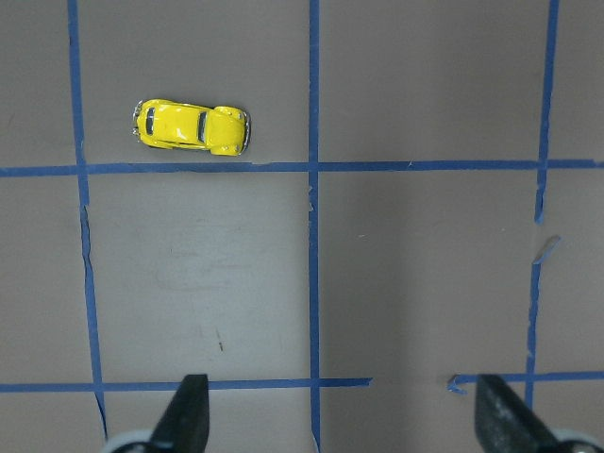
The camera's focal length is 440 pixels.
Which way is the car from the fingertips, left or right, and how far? left 5.7 inches
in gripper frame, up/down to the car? up 4.9 inches
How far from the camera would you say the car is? 16.2 inches
